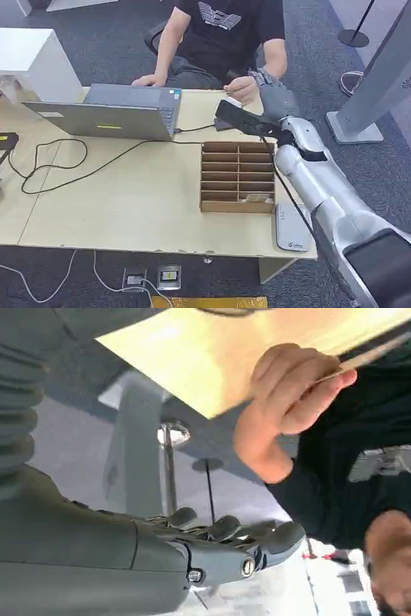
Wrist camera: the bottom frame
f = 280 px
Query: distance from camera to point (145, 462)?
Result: Estimated at 137 cm.
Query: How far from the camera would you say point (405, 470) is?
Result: Approximately 68 cm.
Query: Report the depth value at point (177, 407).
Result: 188 cm from the camera.
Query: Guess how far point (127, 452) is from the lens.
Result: It's 133 cm away.
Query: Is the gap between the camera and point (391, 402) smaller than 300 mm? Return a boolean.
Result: False
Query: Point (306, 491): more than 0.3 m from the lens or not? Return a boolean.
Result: True
